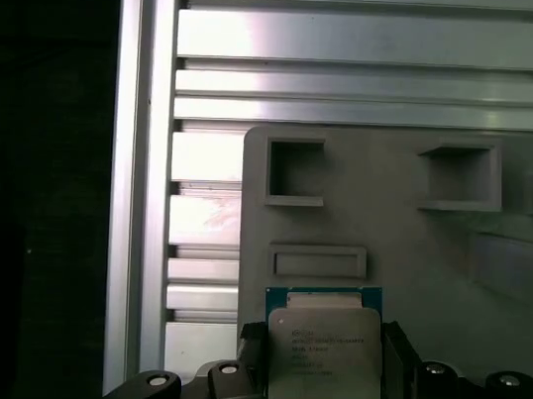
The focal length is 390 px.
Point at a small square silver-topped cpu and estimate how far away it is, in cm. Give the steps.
Position in the image: (324, 354)
Edges: (269, 358), (381, 358)
Apparent span = 381 - 269 = 112 px
Actual span ≈ 4.1 cm
Depth = focal length × actual span / apparent span = 390 × 4.1 / 112 = 14.3 cm
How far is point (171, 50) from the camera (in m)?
0.251
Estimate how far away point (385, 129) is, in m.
0.253
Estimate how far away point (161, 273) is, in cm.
24.6
